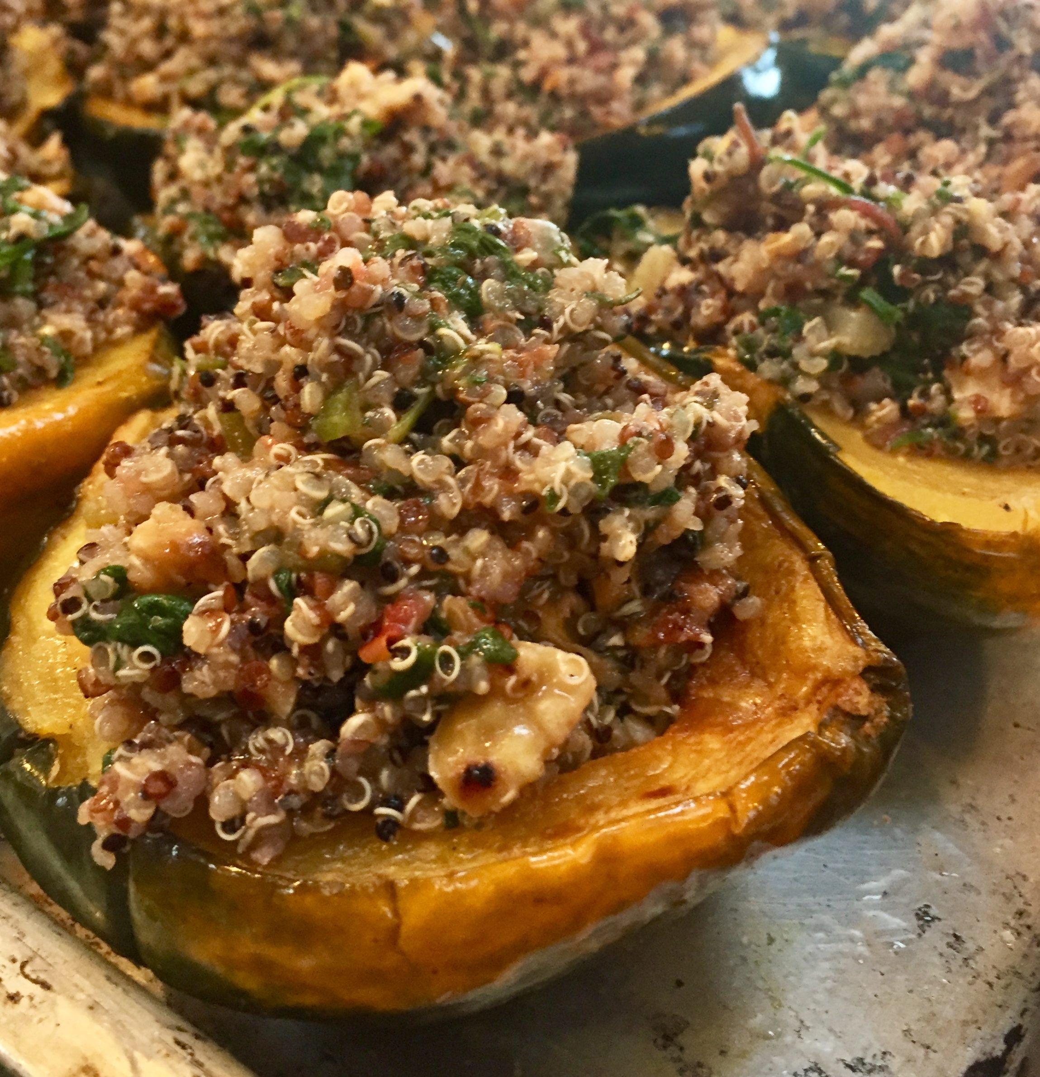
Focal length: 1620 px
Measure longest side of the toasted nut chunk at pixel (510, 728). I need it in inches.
0.9 inches
